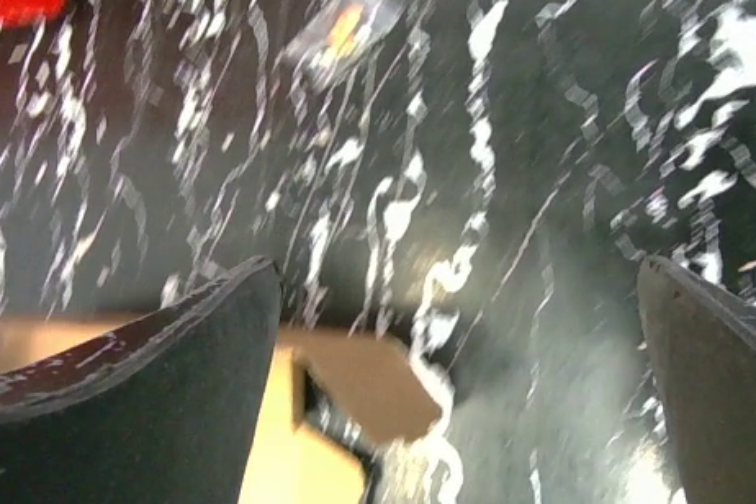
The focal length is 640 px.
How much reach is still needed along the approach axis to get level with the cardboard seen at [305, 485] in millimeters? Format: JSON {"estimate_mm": 20}
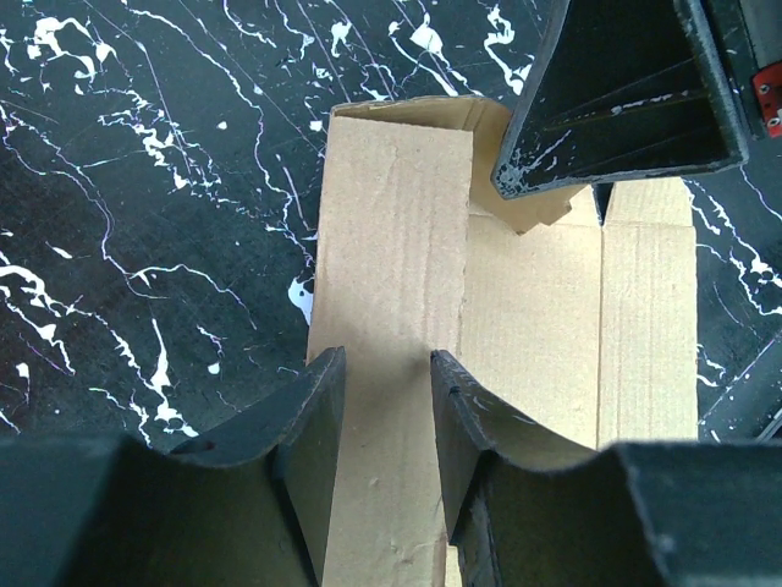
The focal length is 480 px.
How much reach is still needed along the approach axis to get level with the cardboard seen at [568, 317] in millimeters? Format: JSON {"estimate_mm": 74}
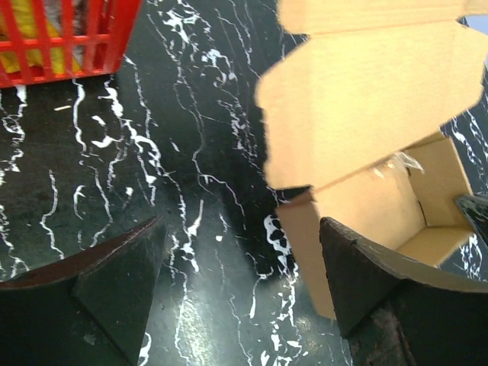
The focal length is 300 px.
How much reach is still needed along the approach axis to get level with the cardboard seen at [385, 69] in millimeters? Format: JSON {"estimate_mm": 98}
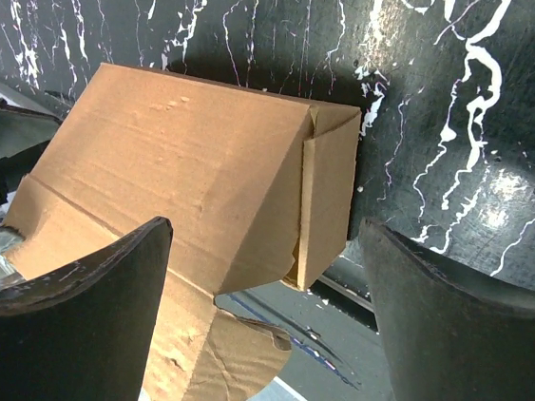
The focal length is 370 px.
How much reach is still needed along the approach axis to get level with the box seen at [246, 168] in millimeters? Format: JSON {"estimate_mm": 28}
